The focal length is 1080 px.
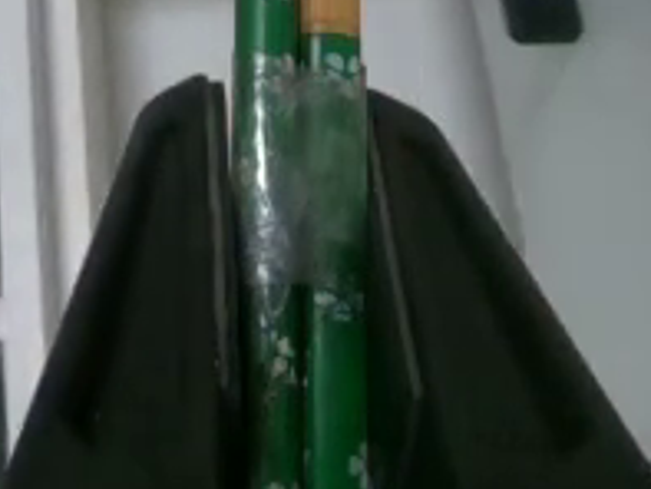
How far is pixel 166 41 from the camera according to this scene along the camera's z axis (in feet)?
2.127

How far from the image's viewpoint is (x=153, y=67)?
640 millimetres

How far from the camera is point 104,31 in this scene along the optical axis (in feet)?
2.107

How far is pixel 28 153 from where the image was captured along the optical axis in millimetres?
472

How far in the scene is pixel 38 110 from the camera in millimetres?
493

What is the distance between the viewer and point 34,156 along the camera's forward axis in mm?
475
